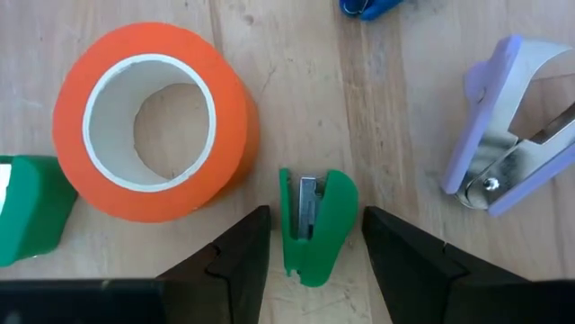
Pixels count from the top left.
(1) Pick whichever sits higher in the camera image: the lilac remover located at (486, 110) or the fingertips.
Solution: The lilac remover located at (486, 110).
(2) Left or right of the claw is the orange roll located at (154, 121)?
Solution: Left.
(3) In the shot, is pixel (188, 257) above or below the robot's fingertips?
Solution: Below.
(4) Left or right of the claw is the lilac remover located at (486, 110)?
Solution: Right.
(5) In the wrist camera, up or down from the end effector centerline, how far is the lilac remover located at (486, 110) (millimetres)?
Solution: Up by 40 millimeters.
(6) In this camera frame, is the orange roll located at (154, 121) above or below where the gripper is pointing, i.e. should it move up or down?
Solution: Up.
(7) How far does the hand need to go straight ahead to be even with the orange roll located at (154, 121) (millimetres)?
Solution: 9 millimeters.
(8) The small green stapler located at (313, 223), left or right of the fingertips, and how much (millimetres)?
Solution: Left by 2 millimeters.
